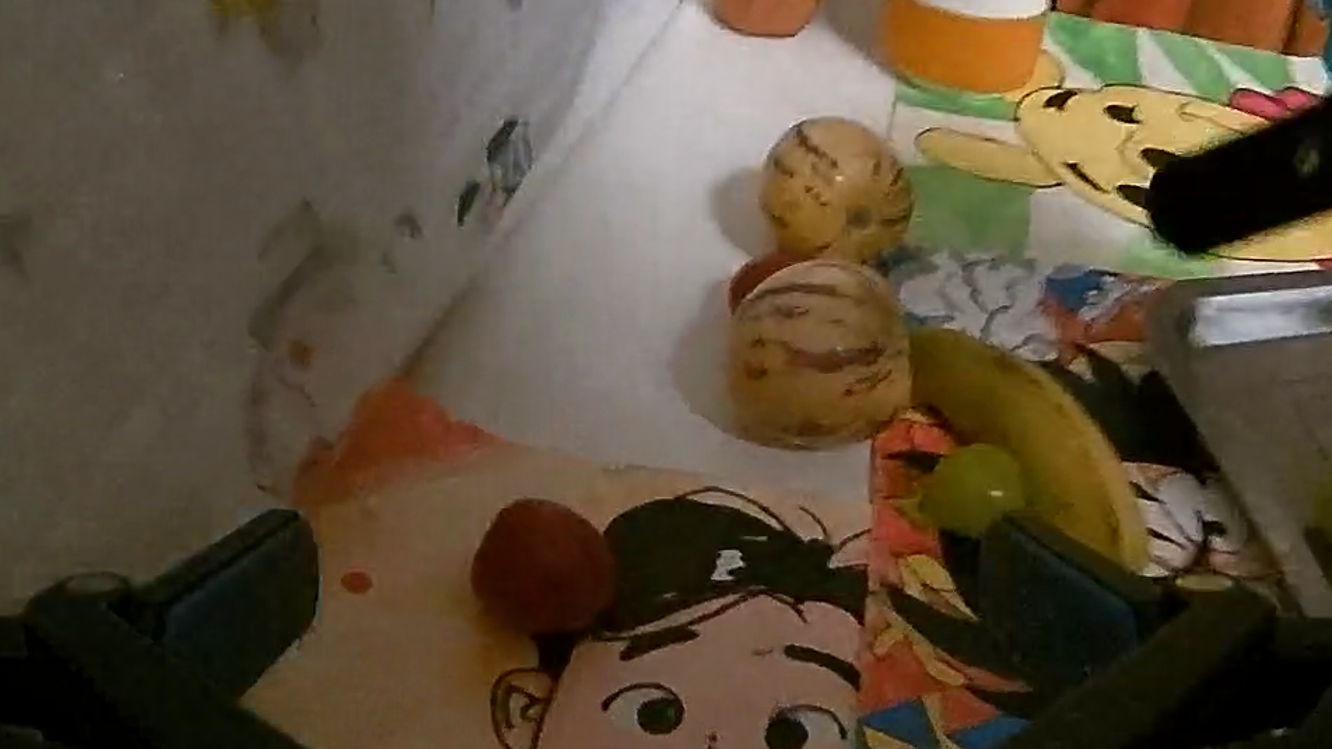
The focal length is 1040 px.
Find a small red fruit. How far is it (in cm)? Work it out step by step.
Pixel: (540, 559)
Edge pixels: (501, 624), (588, 520)
Size in the image = sqrt((588 - 501)^2 + (624 - 520)^2) = 136 px
Physical size ≈ 3.1 cm
Distance from the camera = focal length * physical size / size in the image = 1040 * 3.1 / 136 = 23.7 cm
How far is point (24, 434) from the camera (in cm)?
11.5
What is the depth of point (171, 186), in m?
0.14
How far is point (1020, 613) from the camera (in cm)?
12.4
